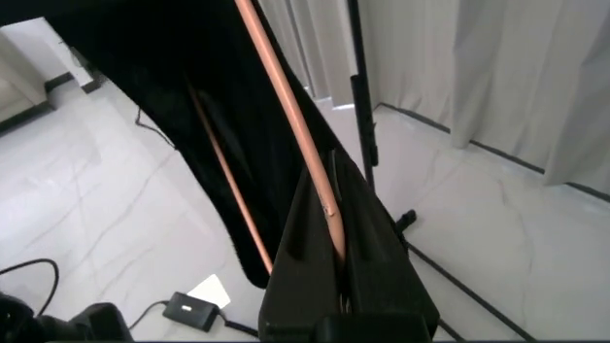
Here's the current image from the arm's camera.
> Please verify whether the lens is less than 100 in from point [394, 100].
yes
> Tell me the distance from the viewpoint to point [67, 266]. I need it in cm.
156.2 cm
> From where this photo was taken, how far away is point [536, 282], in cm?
101.3 cm
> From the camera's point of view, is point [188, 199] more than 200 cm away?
no
